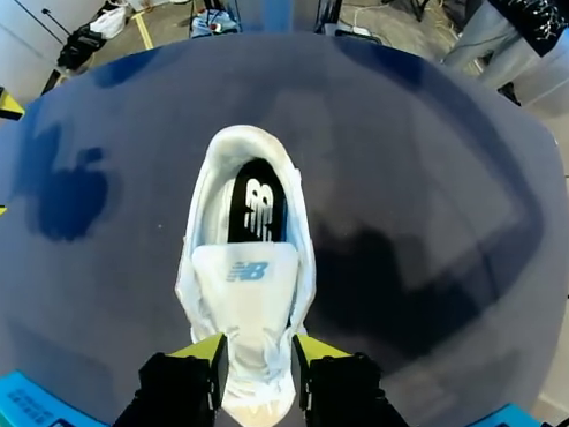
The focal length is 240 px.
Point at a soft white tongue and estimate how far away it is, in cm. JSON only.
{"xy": [245, 278], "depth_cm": 16.9}
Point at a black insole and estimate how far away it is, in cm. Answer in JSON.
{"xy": [258, 197], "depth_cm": 21.8}
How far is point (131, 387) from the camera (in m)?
0.27
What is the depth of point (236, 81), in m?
0.27
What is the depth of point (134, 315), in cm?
26.8
